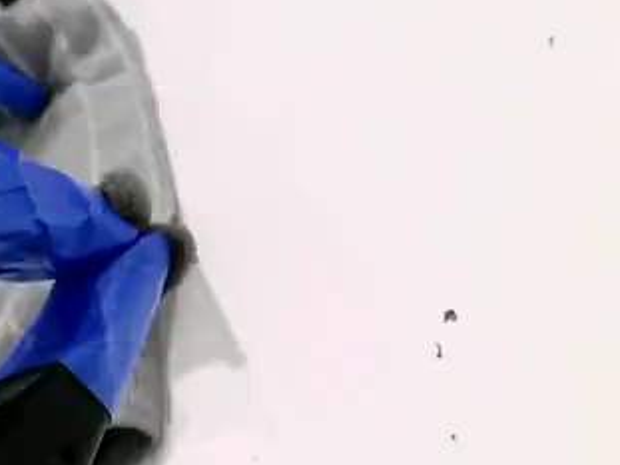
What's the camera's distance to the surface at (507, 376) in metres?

About 0.187 metres from the camera.

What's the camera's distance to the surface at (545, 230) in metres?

About 0.193 metres from the camera.

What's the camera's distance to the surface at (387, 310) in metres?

About 0.215 metres from the camera.

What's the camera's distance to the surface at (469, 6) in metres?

About 0.230 metres from the camera.

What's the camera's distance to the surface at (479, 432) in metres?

About 0.187 metres from the camera.

